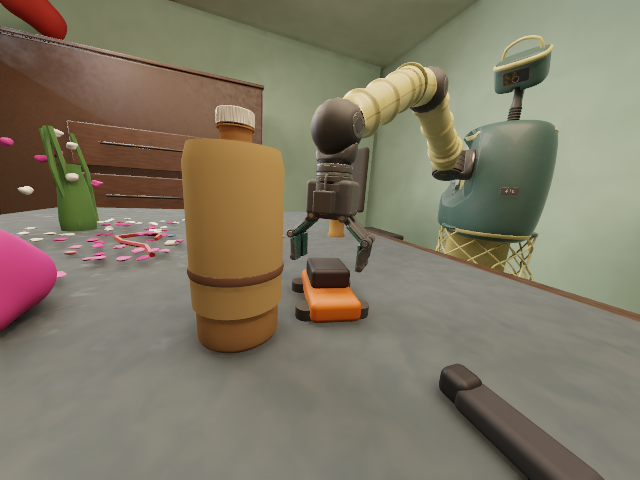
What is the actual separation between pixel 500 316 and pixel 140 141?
97.97 inches

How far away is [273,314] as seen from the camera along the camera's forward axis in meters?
0.297

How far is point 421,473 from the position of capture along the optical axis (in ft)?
0.543

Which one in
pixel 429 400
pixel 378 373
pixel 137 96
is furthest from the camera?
pixel 137 96

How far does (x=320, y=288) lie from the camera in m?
0.385

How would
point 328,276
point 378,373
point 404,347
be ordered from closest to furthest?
point 378,373 < point 404,347 < point 328,276

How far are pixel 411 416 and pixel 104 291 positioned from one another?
1.681ft

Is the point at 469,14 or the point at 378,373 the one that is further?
the point at 469,14

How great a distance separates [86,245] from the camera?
2.200ft

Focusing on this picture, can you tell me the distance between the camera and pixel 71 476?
15.2cm

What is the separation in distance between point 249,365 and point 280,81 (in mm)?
3333

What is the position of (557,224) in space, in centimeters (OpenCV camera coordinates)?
(168.8, -11.0, 161.1)

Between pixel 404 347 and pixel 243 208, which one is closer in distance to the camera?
pixel 243 208

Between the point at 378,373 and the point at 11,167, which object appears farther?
the point at 11,167

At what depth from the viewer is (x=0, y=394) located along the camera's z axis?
20.6 cm

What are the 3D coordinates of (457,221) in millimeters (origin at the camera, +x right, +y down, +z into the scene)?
(656, -88, 1082)

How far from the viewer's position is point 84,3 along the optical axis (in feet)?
6.805

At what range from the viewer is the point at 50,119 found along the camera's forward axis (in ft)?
5.443

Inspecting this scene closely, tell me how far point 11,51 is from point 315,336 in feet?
9.108

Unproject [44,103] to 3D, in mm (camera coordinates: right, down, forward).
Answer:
(-1982, -982, 1631)

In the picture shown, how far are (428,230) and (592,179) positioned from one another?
1318 mm

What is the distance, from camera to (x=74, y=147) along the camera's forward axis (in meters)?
0.888

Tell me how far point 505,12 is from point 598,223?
184.3cm
